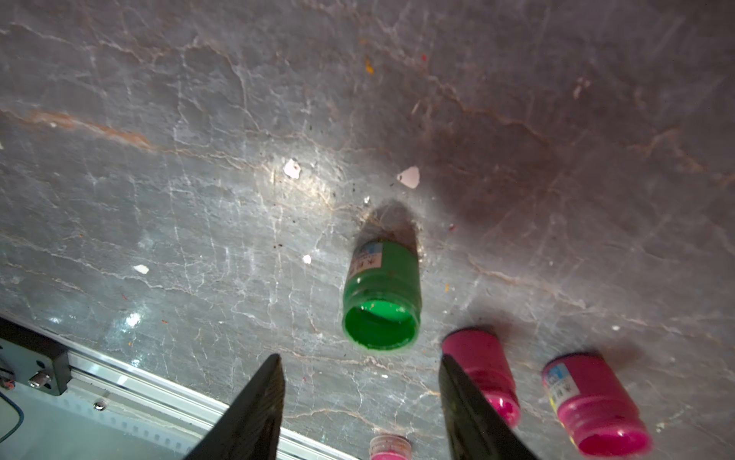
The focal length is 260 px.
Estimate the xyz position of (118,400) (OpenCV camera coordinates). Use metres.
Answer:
(-0.221, 0.148, 0.233)

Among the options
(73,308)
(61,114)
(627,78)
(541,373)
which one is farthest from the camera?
(73,308)

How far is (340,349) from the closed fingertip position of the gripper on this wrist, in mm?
71

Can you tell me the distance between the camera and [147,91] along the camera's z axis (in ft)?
0.327

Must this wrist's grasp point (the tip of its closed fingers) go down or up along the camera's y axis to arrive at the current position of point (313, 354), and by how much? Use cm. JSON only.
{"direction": "down", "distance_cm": 2.7}

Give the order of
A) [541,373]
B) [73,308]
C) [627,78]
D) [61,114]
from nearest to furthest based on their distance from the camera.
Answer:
[627,78]
[61,114]
[541,373]
[73,308]

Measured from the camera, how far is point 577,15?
7.4 centimetres

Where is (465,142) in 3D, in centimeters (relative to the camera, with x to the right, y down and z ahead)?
(3.8, -2.8, 9.4)

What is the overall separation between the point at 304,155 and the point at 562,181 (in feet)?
0.325

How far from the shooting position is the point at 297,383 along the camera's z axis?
0.611ft

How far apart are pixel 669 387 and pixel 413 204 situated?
0.176m

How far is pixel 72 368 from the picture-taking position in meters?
0.220

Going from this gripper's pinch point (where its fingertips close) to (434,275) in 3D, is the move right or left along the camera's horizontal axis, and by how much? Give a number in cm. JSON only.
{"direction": "right", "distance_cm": 3.4}

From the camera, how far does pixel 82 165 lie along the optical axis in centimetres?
12.0

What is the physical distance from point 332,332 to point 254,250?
0.065 m

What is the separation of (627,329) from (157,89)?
0.758 feet

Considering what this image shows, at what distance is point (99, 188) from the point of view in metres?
0.125

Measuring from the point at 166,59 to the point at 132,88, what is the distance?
20 millimetres

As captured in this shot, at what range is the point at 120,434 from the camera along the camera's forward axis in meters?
0.270

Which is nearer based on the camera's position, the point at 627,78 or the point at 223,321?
the point at 627,78

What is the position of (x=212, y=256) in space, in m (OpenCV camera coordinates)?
(-0.080, 0.015, 0.137)

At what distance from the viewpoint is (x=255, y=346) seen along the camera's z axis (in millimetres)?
172

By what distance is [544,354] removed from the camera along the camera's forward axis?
0.141 meters

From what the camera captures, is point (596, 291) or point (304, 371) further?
point (304, 371)

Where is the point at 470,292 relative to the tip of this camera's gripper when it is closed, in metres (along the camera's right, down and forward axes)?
(0.052, -0.020, 0.032)

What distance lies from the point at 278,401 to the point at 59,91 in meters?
0.142

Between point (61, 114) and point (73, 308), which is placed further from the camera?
point (73, 308)
